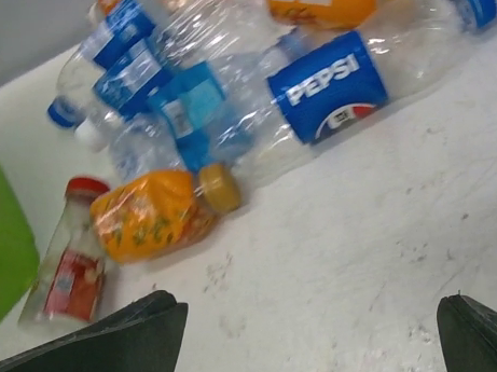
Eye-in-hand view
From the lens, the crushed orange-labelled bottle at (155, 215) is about 0.374 m away.
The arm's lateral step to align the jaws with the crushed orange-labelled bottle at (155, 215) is 0.127 m left.
